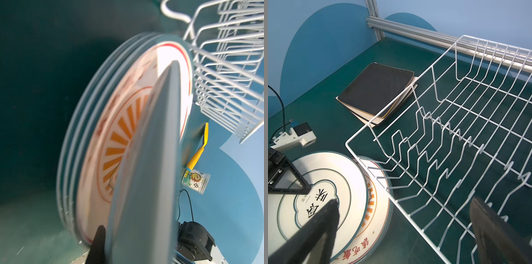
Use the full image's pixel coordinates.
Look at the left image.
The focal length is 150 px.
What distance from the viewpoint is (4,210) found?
7.9 centimetres

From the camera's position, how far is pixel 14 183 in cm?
8.0

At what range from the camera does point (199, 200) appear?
28.63 inches

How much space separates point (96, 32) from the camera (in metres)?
0.098

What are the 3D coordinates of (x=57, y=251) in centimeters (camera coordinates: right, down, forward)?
(-7.4, 11.2, 13.0)

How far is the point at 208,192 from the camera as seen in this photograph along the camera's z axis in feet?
2.352

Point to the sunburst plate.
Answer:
(118, 141)

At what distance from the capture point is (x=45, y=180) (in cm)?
9.7

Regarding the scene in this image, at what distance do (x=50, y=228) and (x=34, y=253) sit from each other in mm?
21

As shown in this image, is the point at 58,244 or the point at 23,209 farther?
the point at 58,244

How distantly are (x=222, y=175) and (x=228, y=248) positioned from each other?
292 millimetres

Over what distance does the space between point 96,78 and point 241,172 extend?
791 mm

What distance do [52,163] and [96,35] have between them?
86mm

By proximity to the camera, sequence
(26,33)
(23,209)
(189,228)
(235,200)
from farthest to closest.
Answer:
(235,200), (189,228), (23,209), (26,33)

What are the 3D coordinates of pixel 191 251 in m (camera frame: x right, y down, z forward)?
(0.152, 0.289, 0.378)

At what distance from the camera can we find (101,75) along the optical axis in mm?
81

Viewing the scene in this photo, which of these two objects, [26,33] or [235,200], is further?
[235,200]

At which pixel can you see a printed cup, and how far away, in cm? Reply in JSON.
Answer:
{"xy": [196, 180], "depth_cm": 61.9}

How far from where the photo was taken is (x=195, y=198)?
738 millimetres
